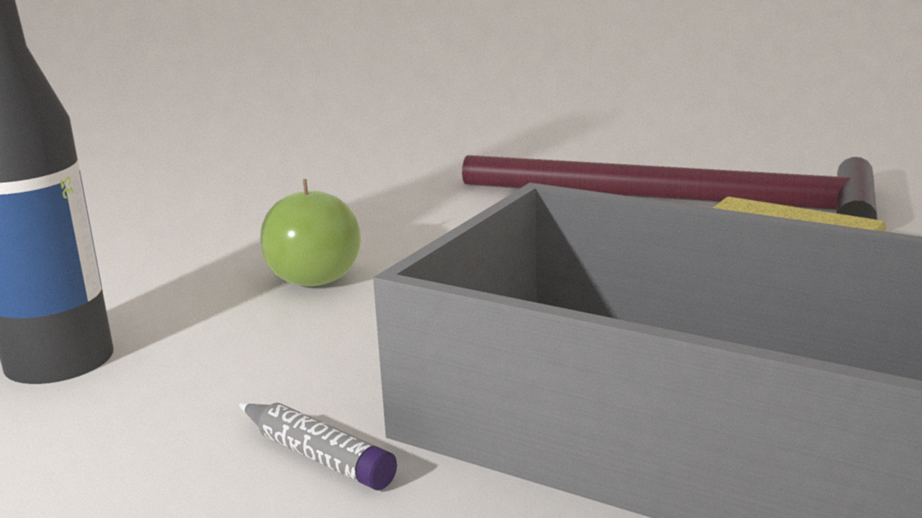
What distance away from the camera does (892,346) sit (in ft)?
1.601

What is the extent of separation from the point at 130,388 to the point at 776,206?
0.433m

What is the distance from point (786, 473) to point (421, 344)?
0.538 ft

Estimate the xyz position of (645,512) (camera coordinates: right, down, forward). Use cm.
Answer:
(7.7, 10.6, 41.7)

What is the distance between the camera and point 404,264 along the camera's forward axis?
1.523 ft

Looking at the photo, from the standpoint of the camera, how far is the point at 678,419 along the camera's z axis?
1.289ft

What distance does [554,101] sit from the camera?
112.4cm

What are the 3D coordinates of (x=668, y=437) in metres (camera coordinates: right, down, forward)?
(0.082, 0.071, 0.398)

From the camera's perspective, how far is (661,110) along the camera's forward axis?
1.064 meters

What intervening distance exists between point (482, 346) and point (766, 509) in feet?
0.432

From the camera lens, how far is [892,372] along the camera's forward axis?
492 mm

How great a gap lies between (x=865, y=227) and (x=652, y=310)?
0.184m

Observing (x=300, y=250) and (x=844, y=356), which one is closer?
(x=844, y=356)

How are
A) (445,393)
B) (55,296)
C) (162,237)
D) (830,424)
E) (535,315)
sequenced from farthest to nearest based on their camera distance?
(162,237), (55,296), (445,393), (535,315), (830,424)

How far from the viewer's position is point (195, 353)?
0.574 meters

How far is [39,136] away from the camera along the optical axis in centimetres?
50.7

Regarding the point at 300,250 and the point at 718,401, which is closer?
the point at 718,401
